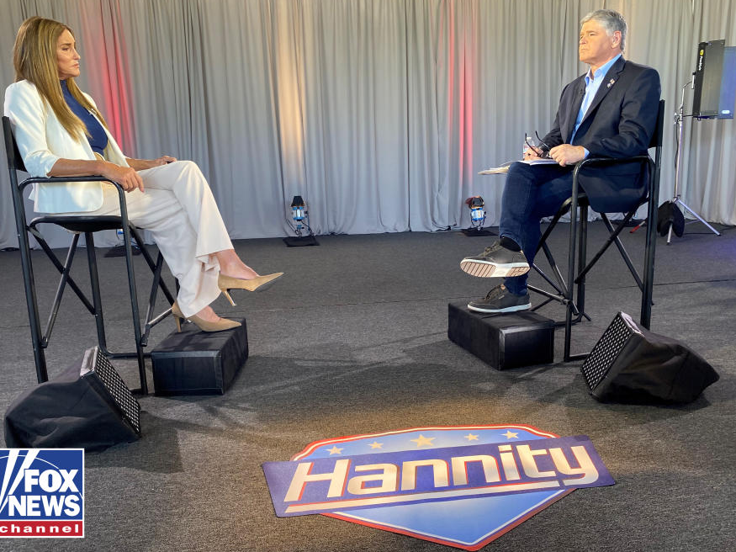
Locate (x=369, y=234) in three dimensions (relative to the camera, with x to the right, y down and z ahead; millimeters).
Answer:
(16, -393, 6150)

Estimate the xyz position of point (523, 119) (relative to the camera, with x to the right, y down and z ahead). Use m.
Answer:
(1.50, -1.50, 6.28)

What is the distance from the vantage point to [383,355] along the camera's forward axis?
257 cm

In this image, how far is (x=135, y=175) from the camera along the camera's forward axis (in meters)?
2.04

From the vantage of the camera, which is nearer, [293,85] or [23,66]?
[23,66]

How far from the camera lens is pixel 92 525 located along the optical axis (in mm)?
1433

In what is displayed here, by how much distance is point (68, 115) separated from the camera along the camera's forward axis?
2.14 metres

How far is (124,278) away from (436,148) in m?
3.17

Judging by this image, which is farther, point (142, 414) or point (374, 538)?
point (142, 414)

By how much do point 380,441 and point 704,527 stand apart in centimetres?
80

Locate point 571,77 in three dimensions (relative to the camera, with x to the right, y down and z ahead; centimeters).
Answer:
(196, -191, 628)

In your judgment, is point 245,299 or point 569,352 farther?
point 245,299

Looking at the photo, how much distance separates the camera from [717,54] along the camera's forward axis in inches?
196

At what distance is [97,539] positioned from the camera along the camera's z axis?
1.38 meters

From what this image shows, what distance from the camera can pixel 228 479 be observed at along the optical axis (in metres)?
1.63

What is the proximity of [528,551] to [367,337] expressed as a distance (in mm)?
1595

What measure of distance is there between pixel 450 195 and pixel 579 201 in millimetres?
3808

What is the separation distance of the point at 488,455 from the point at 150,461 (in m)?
0.89

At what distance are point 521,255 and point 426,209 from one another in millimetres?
3901

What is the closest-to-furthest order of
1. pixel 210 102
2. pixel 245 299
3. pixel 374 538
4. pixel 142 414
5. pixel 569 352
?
pixel 374 538 → pixel 142 414 → pixel 569 352 → pixel 245 299 → pixel 210 102

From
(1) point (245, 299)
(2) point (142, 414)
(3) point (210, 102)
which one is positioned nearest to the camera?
(2) point (142, 414)

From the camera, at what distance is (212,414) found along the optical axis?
2031mm

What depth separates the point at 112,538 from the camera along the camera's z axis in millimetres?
1382
